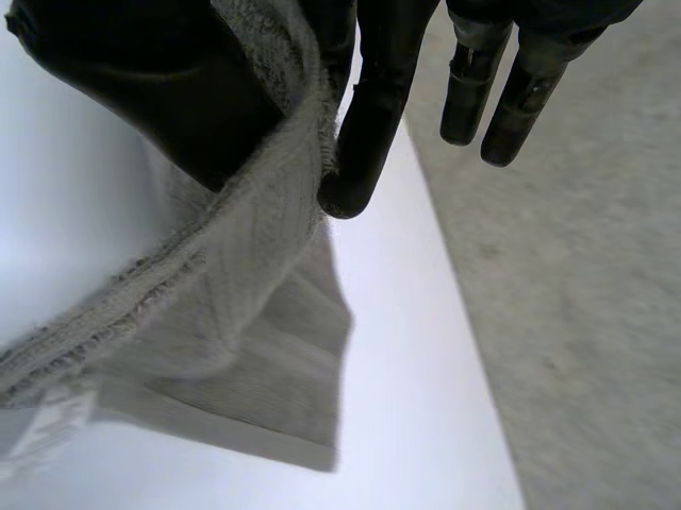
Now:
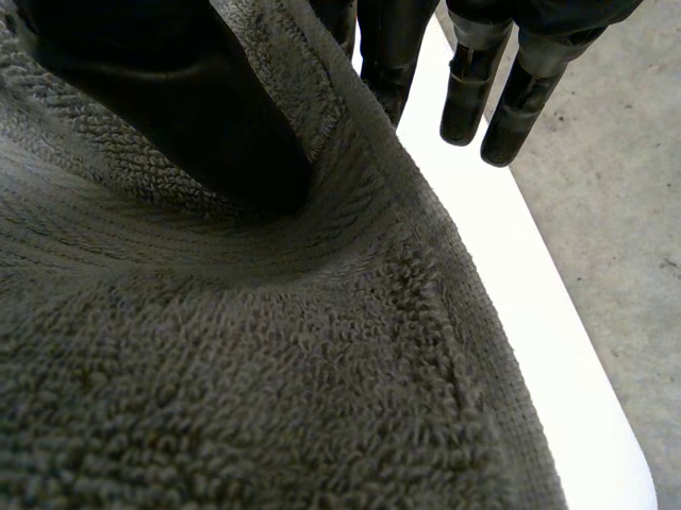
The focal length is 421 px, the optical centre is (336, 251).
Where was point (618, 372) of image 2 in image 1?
[513, 438]
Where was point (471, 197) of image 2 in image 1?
[421, 304]
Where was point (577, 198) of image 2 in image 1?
[497, 308]
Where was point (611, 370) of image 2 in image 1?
[508, 436]
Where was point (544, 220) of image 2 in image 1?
[474, 320]
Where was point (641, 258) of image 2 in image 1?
[534, 358]
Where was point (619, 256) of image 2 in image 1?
[521, 355]
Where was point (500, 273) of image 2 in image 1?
[433, 360]
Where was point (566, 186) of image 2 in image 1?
[491, 298]
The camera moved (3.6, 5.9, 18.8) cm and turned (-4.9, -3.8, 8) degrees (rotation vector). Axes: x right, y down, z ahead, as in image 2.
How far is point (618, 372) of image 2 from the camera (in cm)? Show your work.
In image 1: (513, 438)
Lens distortion: small
Corrected for the turn = (513, 438) rotated by (4.9, 3.8, -8) degrees = (563, 374)
Shift in x = 563 - 618 = -55 px
Pixels from centre = 563 - 336 = 227 px
Depth = (focal length * move right - pixels from centre * move ahead) / shift = (421 * 3.6 - 227 * 18.8) / (-55) = (1515.6 - 4267.6) / (-55) = -2752 / (-55) = 50.0 cm
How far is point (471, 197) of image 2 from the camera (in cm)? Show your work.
In image 1: (421, 304)
Lens distortion: small
Corrected for the turn = (421, 304) rotated by (4.9, 3.8, -8) degrees = (454, 254)
Shift in y = 254 - 197 = 57 px
Pixels from centre = 254 - 251 = 3 px
Depth = (focal length * move down - pixels from centre * move ahead) / shift = (421 * 5.9 - 3 * 18.8) / 57 = (2483.9 - 56.4) / 57 = 2427.5 / 57 = 42.6 cm
